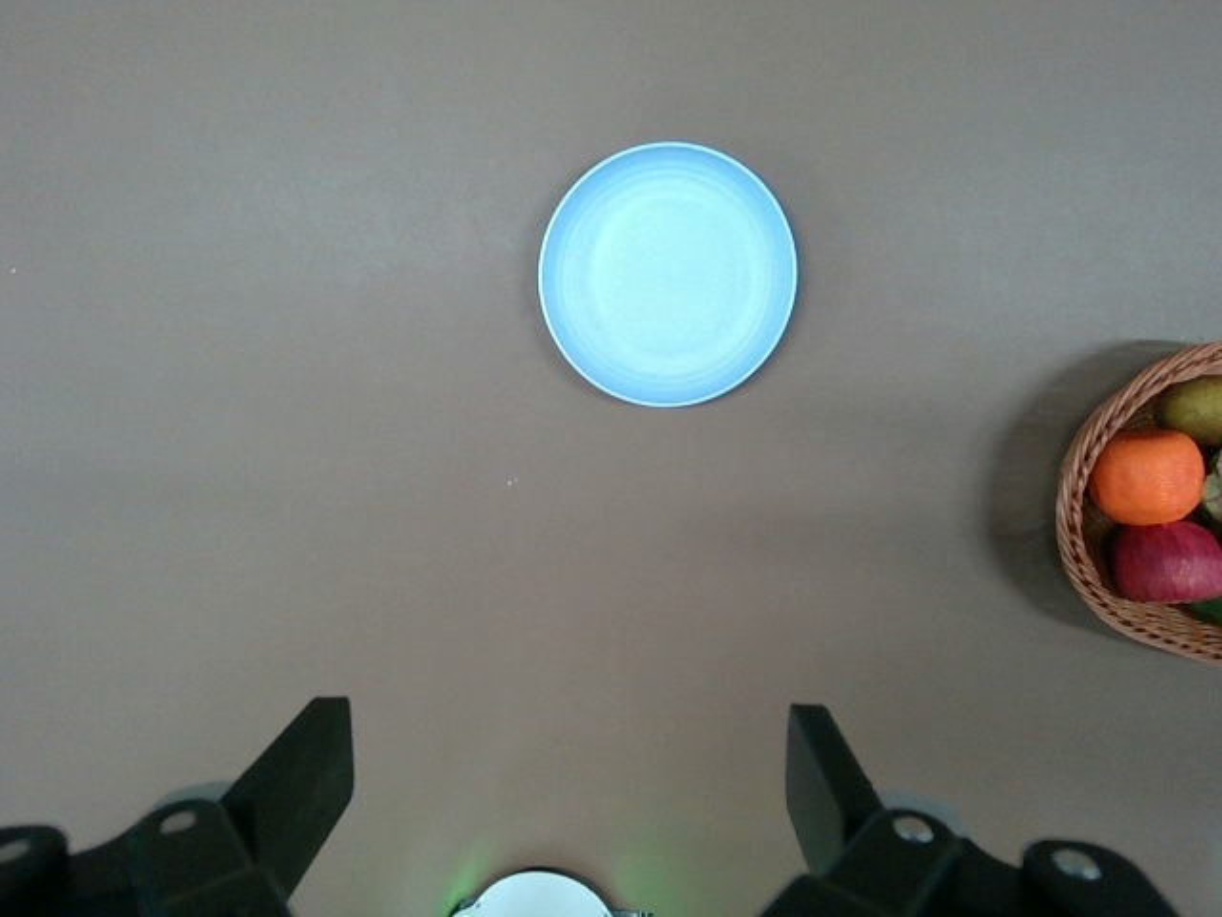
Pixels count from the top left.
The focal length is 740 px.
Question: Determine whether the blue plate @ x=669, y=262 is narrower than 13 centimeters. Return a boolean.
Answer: False

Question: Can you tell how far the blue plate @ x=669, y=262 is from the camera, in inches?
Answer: About 23.2 inches

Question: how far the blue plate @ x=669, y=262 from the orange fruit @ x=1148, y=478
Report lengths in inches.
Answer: About 15.3 inches

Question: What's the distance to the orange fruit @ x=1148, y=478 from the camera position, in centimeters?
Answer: About 53.1 centimeters

